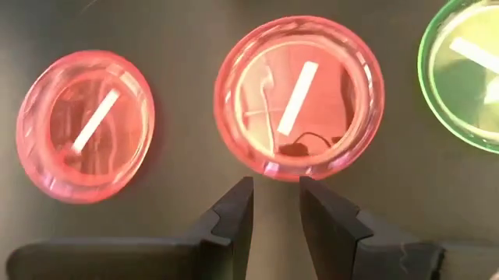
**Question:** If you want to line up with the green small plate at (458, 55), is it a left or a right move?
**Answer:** right

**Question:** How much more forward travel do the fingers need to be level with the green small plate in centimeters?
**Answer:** 15.5 centimetres

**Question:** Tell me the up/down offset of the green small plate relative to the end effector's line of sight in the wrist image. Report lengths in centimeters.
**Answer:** up 5.2 centimetres

